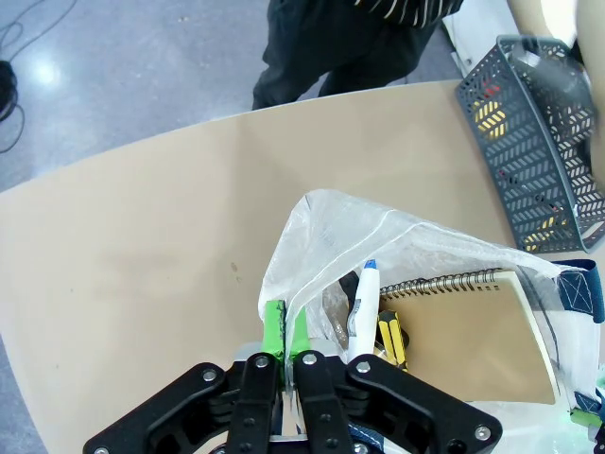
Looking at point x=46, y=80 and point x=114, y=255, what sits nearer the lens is point x=114, y=255.
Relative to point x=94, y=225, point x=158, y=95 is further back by 94 centimeters.
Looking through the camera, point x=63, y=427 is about 29 centimeters away.
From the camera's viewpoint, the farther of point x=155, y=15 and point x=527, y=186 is point x=155, y=15.
